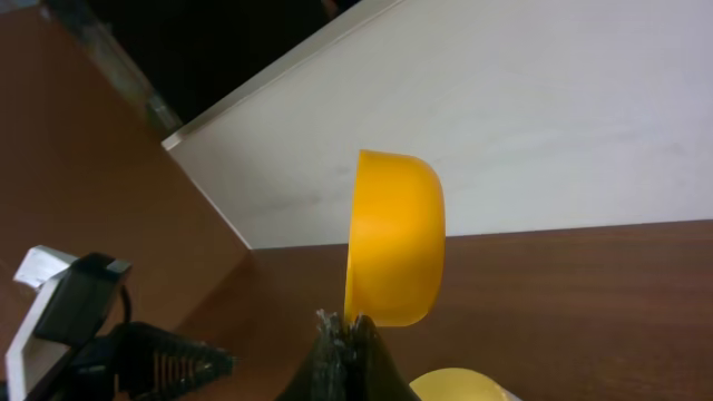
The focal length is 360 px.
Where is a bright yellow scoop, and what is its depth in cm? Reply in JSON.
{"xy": [397, 233], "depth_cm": 10.6}
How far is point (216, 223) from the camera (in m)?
1.029
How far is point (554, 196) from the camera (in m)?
0.482
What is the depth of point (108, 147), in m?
0.866
